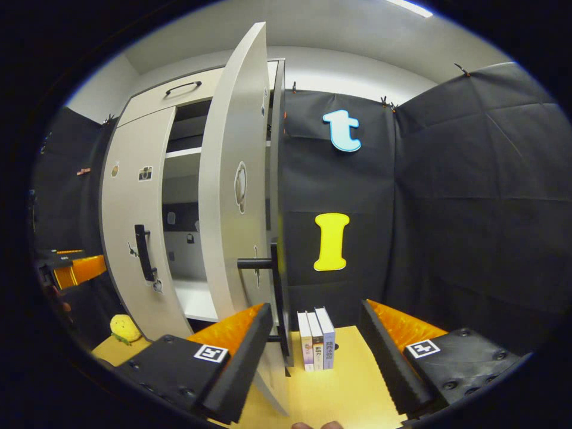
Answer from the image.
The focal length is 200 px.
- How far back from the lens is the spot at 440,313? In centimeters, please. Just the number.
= 15.8
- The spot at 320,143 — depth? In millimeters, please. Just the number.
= 264
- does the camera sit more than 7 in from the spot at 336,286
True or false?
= true
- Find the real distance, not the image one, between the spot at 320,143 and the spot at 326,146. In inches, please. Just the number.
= 0.4
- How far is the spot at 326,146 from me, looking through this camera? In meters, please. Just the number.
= 0.265
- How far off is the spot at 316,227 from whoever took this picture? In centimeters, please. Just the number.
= 27.5
